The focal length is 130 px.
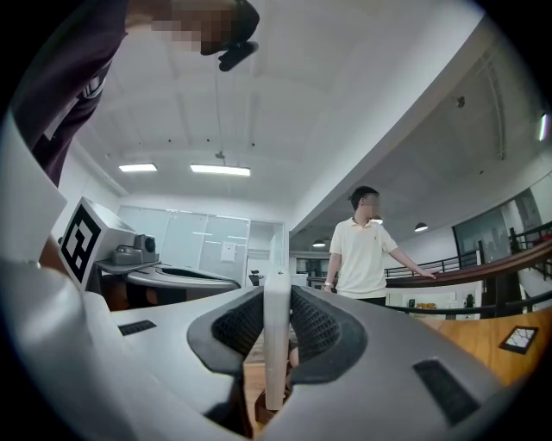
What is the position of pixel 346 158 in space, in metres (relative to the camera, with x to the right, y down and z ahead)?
(0.922, -0.813, 1.519)

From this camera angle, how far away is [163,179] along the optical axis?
3.40 metres

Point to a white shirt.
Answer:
(363, 250)

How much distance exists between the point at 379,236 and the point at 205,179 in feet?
14.14

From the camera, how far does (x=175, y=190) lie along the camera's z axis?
339.3cm

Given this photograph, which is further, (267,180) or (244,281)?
(267,180)

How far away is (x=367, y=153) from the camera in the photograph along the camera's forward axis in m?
1.15

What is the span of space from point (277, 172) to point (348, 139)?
2.44 m

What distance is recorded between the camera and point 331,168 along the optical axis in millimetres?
1867

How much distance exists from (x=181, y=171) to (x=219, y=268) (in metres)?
3.25

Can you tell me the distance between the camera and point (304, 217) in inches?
110.57

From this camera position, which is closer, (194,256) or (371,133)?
(371,133)

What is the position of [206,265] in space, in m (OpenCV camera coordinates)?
(-1.845, 1.205, 3.090)

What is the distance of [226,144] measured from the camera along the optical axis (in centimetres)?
285.6

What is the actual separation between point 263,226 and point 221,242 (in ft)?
4.20

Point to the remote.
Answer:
(276, 344)

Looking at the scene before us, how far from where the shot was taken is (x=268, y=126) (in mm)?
2453

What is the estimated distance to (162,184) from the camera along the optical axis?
3355 millimetres
